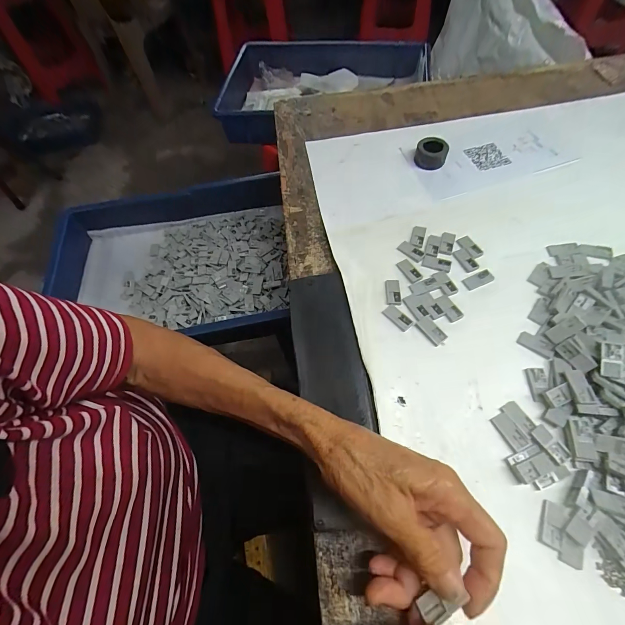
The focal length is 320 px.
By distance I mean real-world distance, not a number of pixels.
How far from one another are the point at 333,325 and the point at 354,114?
37.5 centimetres

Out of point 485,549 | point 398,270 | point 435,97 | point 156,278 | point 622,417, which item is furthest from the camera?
point 156,278

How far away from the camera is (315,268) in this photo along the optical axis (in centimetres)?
34.2

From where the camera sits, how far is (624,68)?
485 millimetres

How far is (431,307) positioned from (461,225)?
11.8cm

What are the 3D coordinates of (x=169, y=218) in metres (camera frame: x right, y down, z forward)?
(-0.281, -0.185, 0.627)

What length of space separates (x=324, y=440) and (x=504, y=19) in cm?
90.1

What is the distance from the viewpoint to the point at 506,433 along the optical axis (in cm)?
25.4

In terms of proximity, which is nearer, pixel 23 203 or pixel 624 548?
pixel 624 548

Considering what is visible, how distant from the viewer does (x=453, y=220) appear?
36.1 centimetres

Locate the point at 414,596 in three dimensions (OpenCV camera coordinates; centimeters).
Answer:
(5.8, 16.2, 18.2)

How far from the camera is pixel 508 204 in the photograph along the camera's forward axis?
1.252ft

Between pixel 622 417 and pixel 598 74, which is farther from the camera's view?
pixel 598 74

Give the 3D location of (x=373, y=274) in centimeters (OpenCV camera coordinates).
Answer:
(6.3, -3.9, 33.1)

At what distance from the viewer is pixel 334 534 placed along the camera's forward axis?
0.755 feet

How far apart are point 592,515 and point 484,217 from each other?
292 millimetres

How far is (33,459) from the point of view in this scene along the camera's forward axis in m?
0.20

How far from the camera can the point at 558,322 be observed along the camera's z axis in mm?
284

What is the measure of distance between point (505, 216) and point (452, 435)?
26.7cm

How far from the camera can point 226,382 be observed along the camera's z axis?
242mm

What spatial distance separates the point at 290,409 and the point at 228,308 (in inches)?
12.47

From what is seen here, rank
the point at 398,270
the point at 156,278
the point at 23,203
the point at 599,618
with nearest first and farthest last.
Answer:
1. the point at 599,618
2. the point at 398,270
3. the point at 156,278
4. the point at 23,203

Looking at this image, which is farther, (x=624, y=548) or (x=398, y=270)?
(x=398, y=270)
